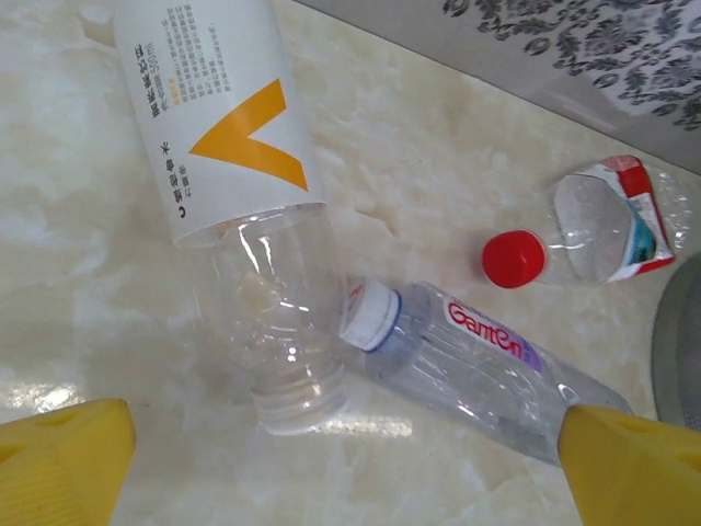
Input: The spot at (183, 134) is how far from the camera?
Output: 15.3 cm
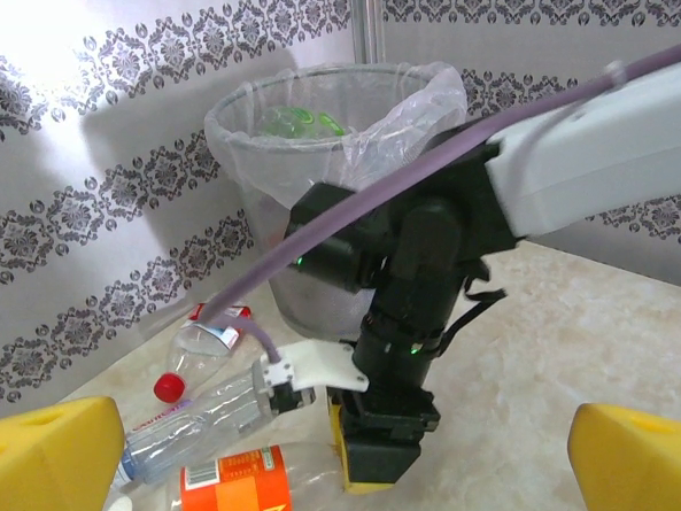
Input: The spot at (49, 91) is how far from the camera?
Output: 45.3 cm
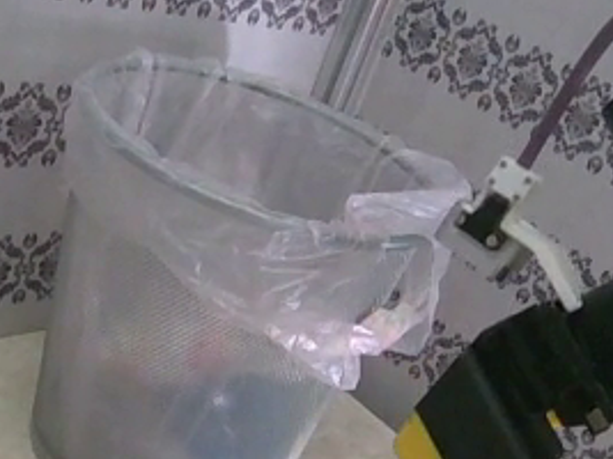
Input: The spot at (97, 35) is how far from the camera?
Output: 71.3 cm
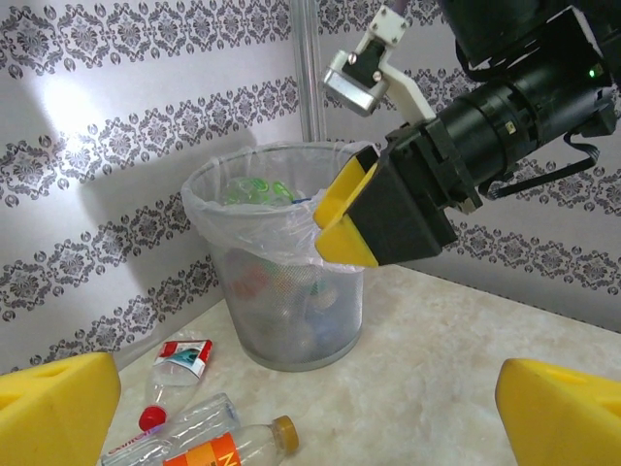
Input: The spot at (188, 166) is how far from the camera?
Output: 62.9 cm
